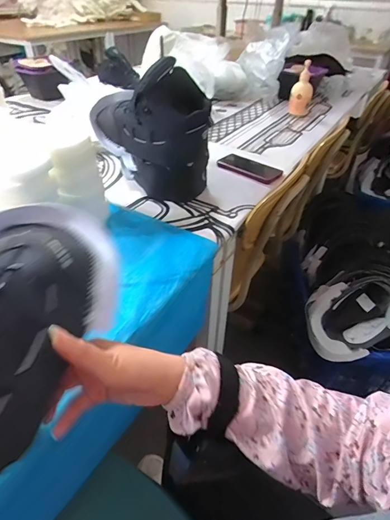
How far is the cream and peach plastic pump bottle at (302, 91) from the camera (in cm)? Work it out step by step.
Edge pixels: (310, 59), (293, 115)
Actual size ≈ 19.0 cm
Size in pixels = sqrt((310 - 293)^2 + (115 - 59)^2) = 59 px
Focal length ≈ 340 px
Depth = focal length * actual size / size in pixels = 340 * 19.0 / 59 = 109.5 cm
